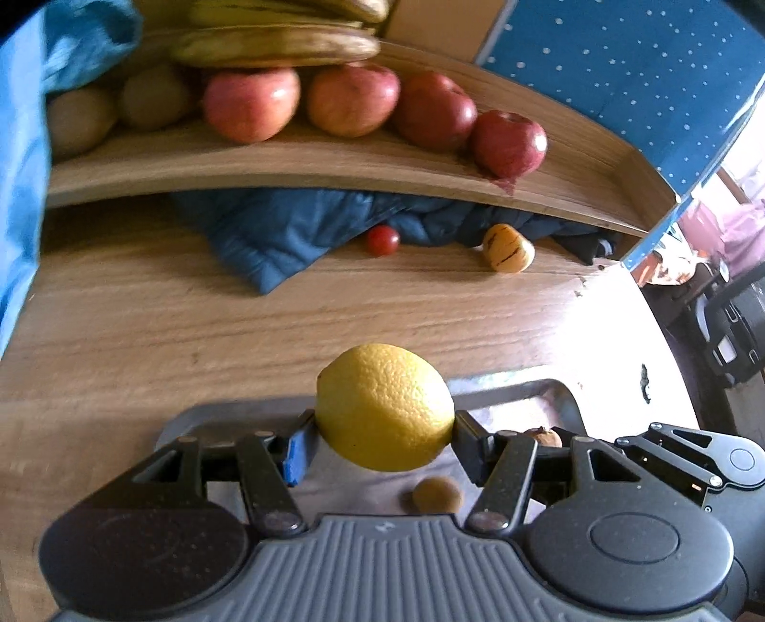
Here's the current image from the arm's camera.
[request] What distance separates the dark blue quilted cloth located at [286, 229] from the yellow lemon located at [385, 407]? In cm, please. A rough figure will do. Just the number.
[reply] 15
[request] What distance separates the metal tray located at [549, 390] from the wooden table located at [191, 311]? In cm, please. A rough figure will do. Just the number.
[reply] 27
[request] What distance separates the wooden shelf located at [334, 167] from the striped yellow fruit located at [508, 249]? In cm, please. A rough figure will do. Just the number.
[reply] 16
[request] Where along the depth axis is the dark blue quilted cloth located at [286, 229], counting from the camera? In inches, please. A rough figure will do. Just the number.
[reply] 9
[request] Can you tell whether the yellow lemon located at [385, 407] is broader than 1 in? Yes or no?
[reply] yes
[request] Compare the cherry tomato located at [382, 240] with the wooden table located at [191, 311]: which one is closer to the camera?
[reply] wooden table
